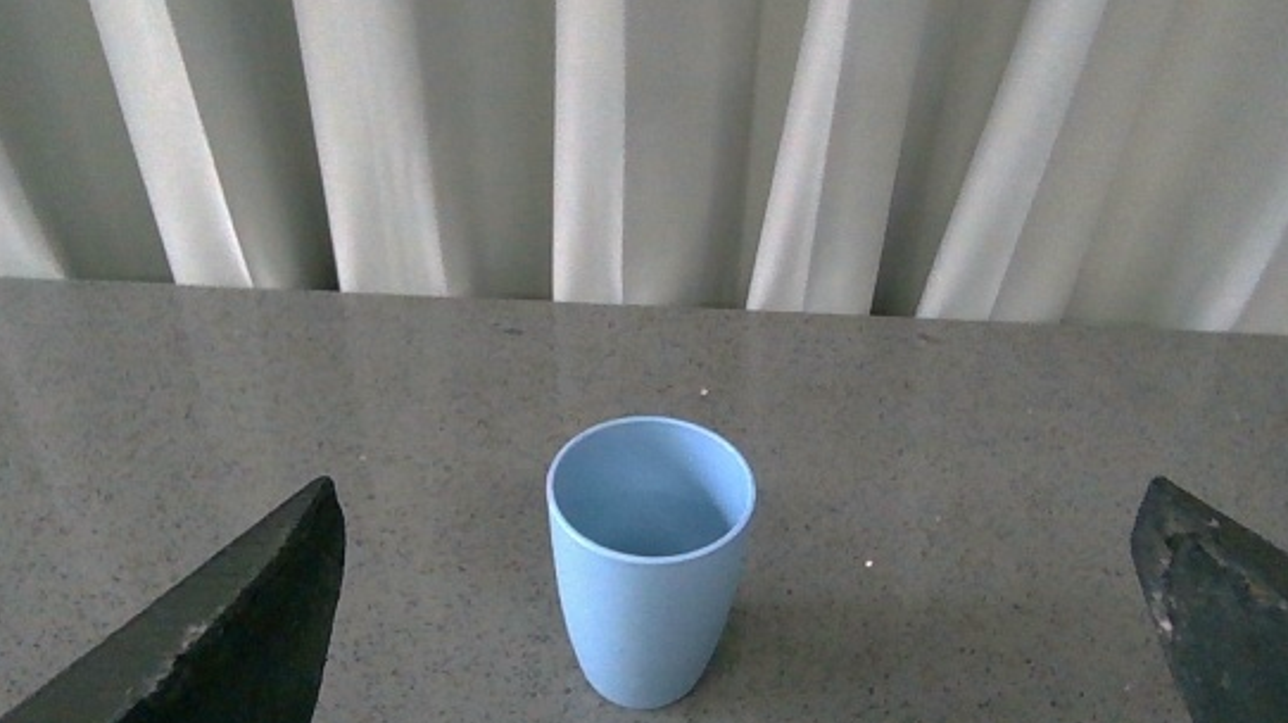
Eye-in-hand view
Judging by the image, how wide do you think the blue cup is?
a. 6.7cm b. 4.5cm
a
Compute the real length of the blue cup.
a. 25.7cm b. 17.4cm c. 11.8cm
c
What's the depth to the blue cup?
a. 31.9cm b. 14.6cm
a
